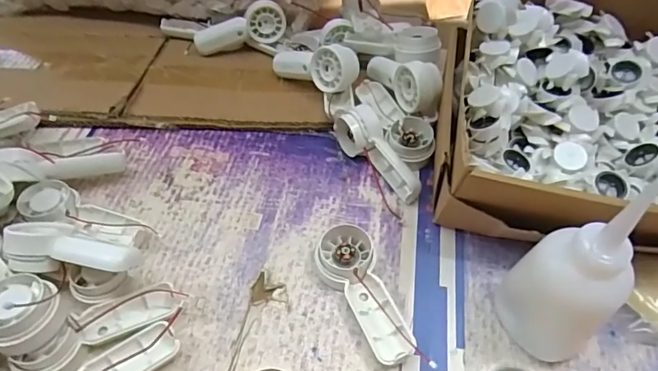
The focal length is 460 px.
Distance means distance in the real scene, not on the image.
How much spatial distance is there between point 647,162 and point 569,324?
0.138 meters

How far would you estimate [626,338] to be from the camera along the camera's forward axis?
0.339m

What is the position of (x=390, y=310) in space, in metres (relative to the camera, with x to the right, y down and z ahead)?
(0.045, 0.092, 0.340)

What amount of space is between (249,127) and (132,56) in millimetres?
201

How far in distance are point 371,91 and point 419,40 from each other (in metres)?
0.070

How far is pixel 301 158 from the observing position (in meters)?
0.463

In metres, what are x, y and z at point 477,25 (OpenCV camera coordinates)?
(0.124, -0.134, 0.386)

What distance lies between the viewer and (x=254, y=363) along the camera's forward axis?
32.8 cm

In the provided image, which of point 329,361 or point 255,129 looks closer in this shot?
point 329,361

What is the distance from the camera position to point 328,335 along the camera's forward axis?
34.1 centimetres

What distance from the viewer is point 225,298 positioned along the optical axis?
1.186 feet

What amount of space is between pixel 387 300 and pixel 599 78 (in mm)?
255

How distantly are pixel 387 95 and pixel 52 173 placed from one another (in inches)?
12.66

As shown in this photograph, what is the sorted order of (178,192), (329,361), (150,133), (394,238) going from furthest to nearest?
(150,133), (178,192), (394,238), (329,361)

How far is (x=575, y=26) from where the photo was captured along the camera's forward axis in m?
0.398

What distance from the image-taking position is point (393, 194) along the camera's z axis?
419 millimetres

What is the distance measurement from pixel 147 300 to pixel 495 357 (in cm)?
25.9

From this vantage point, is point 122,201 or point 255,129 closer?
point 122,201

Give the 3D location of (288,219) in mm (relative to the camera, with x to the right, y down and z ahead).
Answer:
(-36, 30, 408)

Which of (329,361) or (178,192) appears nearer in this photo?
(329,361)

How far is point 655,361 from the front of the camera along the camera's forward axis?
1.078 ft

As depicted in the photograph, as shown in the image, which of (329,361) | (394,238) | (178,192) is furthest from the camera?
(178,192)

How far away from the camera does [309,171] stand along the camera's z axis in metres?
0.450
